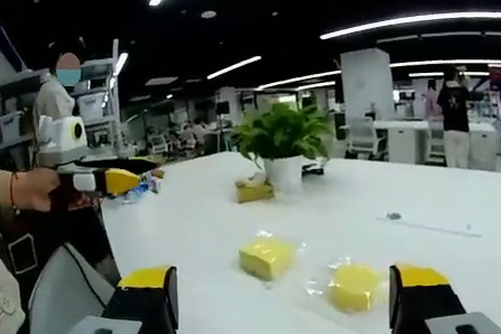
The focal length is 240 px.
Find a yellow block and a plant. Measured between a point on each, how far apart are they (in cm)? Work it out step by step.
Yellow block: pixel (267, 258), depth ≈ 40.5 cm
Plant: pixel (285, 132), depth ≈ 81.6 cm
Difference across the image ≈ 28.4 cm
Depth difference = 81.6 − 40.5 = 41.1 cm
Total distance = √(difference across the image² + depth difference²) = √(28.4² + 41.1²) = 50.0 cm
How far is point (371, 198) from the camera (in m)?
0.716
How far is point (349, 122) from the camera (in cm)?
369.0
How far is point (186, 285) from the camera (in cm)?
38.8
